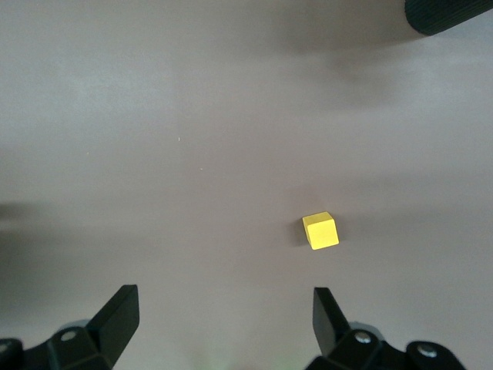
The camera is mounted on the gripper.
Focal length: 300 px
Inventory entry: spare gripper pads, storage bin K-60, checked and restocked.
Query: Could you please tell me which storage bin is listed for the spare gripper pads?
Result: Bin K-60
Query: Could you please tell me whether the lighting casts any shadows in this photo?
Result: Yes, there are soft, blurry shadows in several places.
Query: How far ahead of the fingertips is the yellow block near <321, 230>, measured along the gripper's pointing direction?
Result: Roughly 36.4 cm
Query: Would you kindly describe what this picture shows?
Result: A small yellow block rests on a plain grey surface, with two black gripper fingers at the bottom edge and part of a dark rounded object in the top right corner.
Query: The yellow block near <321, 230>: left or right of the hand?
Result: Right
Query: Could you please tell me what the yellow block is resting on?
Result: The yellow block is on a plain, smooth grey surface.
